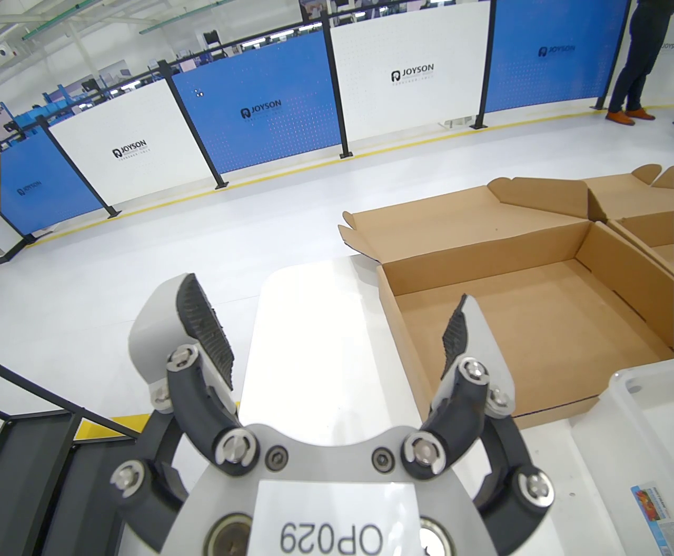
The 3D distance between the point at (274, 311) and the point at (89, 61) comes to 4.66 m.
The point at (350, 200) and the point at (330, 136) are 0.96 m apart.
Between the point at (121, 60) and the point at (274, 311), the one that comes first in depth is the point at (274, 311).
